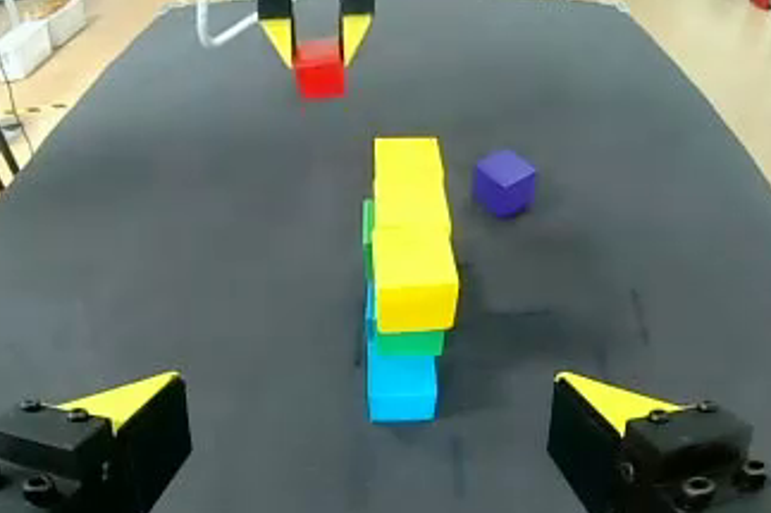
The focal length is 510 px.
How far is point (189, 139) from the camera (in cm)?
40.5
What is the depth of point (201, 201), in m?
0.35
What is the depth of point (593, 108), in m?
0.44
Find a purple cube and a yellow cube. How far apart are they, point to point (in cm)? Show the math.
Purple cube: pixel (502, 175), depth ~ 32.0 cm
Yellow cube: pixel (411, 258), depth ~ 18.9 cm
Offset across the image ~ 7.6 cm
Depth offset = 32.0 - 18.9 = 13.1 cm
Distance = sqrt(offset across the image**2 + depth offset**2) = sqrt(7.6**2 + 13.1**2) = 15.1 cm
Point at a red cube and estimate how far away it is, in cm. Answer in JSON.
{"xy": [316, 60], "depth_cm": 31.6}
